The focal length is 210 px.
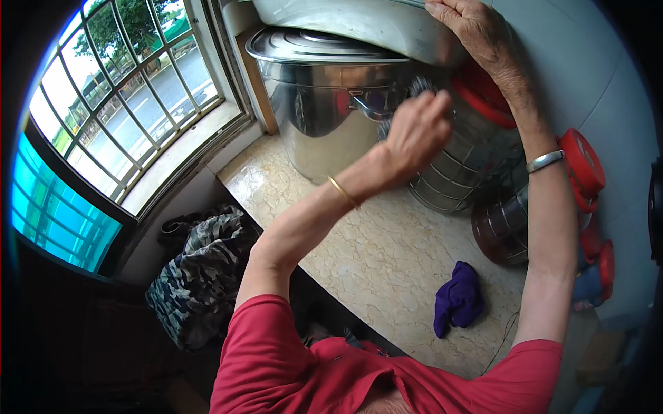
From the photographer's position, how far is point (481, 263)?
505 mm

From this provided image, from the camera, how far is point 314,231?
10.27 inches

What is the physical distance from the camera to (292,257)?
0.261m

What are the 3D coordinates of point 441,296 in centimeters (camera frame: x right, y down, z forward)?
(25.3, 21.3, 46.1)

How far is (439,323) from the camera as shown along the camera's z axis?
43.2cm

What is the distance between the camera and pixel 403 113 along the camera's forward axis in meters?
0.233

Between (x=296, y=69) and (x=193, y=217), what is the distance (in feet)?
1.904

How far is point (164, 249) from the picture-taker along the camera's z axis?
1.808 ft

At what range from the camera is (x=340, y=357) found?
0.819ft

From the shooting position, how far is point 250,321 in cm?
18.8

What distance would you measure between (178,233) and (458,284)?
827 mm

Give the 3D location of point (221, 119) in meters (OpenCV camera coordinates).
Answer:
(-0.455, -0.352, 0.671)

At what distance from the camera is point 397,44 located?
0.231 m

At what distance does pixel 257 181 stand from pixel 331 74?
0.416 meters

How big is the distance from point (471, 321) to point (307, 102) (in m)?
0.628

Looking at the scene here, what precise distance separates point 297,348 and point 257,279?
0.095m

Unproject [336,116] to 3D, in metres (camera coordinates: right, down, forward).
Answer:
(-0.010, -0.213, 0.446)

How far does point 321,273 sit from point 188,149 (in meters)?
0.648
